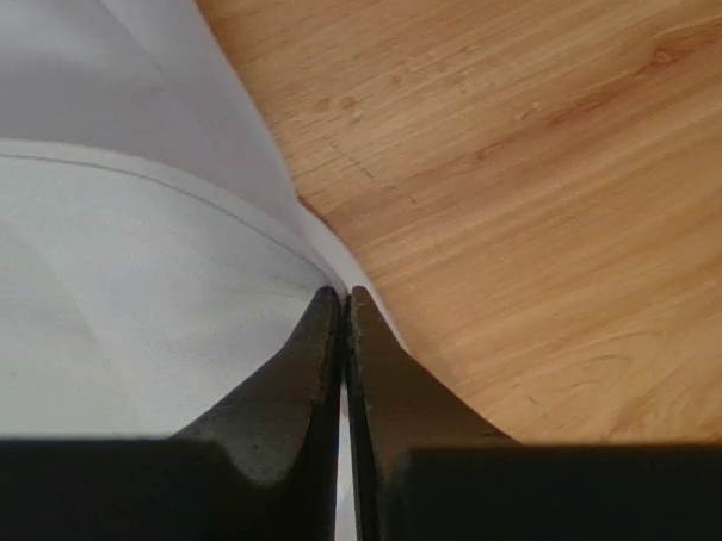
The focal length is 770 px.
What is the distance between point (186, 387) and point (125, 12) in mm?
95

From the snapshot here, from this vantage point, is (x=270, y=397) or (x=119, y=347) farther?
(x=119, y=347)

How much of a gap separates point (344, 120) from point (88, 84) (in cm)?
6.0

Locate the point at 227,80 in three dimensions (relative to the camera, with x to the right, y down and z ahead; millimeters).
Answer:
(-31, -44, 173)

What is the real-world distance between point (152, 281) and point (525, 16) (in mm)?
112

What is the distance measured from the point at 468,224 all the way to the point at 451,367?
43 mm

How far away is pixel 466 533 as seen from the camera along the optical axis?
0.106 ft

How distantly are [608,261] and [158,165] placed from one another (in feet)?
0.412

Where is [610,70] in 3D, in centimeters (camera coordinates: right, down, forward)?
(6.4, -5.2, 19.6)

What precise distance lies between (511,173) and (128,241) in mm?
98

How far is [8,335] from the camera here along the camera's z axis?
0.622 feet

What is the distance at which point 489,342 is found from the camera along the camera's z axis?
219mm

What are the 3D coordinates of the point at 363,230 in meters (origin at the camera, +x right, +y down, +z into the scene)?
(0.001, -0.011, 0.198)

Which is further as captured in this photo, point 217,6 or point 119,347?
point 119,347

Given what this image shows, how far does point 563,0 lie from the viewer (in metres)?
0.186

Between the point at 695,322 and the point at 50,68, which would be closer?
the point at 50,68

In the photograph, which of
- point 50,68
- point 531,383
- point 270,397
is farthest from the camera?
point 531,383

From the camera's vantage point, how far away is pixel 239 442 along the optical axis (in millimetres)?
79

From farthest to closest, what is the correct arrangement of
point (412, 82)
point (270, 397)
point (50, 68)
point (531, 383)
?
point (531, 383)
point (412, 82)
point (50, 68)
point (270, 397)

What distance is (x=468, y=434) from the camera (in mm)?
81

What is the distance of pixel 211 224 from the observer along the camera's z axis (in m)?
0.184

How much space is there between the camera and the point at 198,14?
16.7cm

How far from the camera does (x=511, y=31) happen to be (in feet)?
0.611
